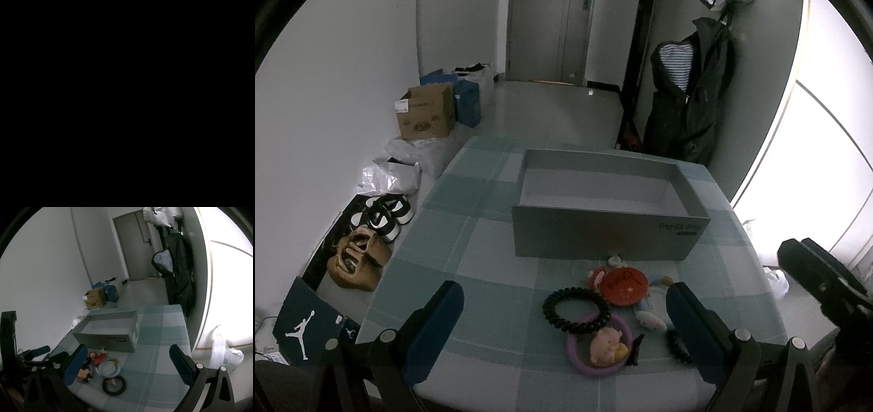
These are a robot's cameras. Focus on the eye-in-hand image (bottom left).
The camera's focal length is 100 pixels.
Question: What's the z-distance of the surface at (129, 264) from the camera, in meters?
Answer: 2.338

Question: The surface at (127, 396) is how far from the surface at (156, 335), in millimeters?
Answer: 171

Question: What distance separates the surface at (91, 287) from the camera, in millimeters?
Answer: 1389

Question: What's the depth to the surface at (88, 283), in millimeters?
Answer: 1327

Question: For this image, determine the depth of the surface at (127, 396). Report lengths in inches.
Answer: 5.3

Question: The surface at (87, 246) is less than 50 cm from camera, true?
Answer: No

